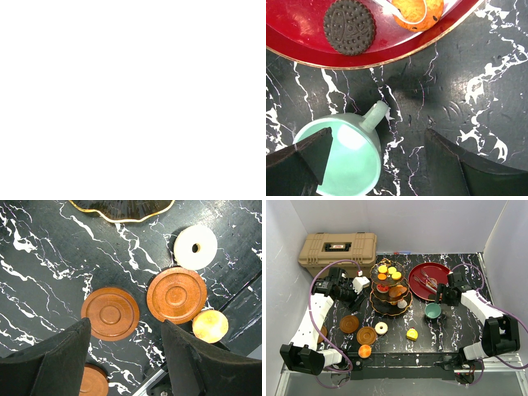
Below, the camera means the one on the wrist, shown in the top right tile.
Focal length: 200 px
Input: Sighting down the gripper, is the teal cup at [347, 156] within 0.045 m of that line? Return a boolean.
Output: False
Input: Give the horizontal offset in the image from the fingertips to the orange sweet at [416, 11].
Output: Right by 0.033 m.
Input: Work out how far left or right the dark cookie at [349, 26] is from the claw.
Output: Left by 0.025 m.
